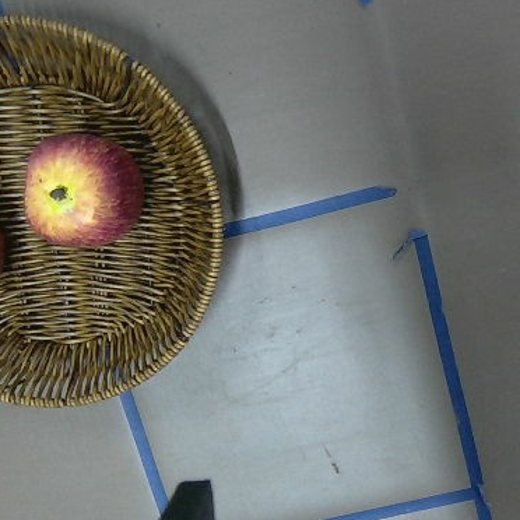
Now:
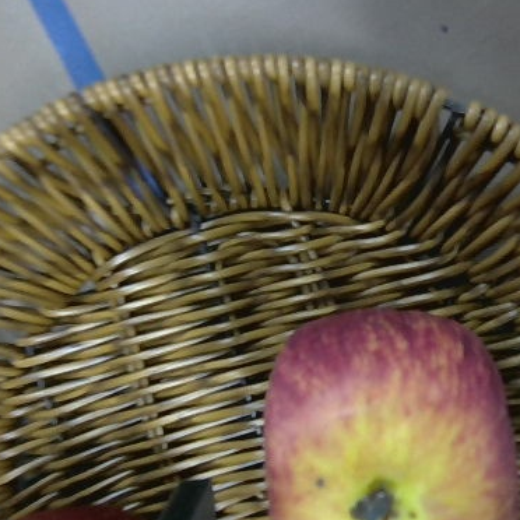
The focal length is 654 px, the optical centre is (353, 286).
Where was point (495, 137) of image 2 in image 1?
[142, 76]
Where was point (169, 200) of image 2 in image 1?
[20, 72]
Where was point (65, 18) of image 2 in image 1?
out of view
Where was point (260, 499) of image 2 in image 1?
hidden
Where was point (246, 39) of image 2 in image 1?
[70, 7]
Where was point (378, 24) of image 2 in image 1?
[129, 15]
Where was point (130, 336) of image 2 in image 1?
out of view
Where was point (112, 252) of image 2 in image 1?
out of view
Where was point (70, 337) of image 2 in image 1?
out of view
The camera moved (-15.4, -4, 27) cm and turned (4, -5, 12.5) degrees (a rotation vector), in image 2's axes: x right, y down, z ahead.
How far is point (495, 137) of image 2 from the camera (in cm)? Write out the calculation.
Match in image 1: (142, 76)
Lens distortion: small
Corrected for the turn = (142, 76) rotated by (-4, 5, -12.5) degrees = (173, 172)
Parallax in x = 173 - 495 = -322 px
Pixels from centre = 173 - 353 = -180 px
Depth = (focal length * move right - pixels from centre * move ahead) / parallax = (654 * (-15.4) - (-180) * 27) / (-322) = (-10071.6 - (-4860)) / (-322) = -5211.6 / (-322) = 16.2 cm
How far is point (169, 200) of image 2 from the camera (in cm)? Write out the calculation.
Match in image 1: (20, 72)
Lens distortion: small
Corrected for the turn = (20, 72) rotated by (-4, 5, -12.5) degrees = (62, 195)
Parallax in x = 62 - 169 = -107 px
Pixels from centre = 62 - 353 = -291 px
Depth = (focal length * move right - pixels from centre * move ahead) / parallax = (654 * (-15.4) - (-291) * 27) / (-107) = (-10071.6 - (-7857)) / (-107) = -2214.6 / (-107) = 20.7 cm
